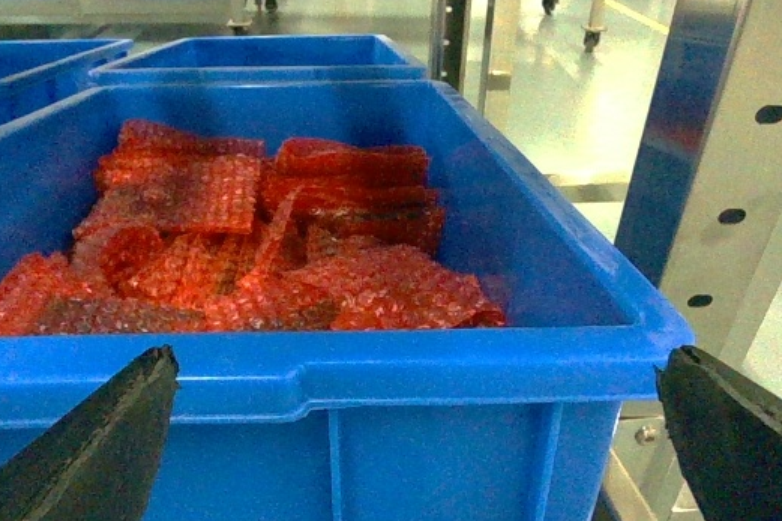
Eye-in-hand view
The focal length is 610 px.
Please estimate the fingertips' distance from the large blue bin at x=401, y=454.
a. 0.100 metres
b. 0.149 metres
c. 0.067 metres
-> a.
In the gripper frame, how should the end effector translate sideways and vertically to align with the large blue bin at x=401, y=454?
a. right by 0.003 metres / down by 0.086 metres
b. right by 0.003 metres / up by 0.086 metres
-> a.
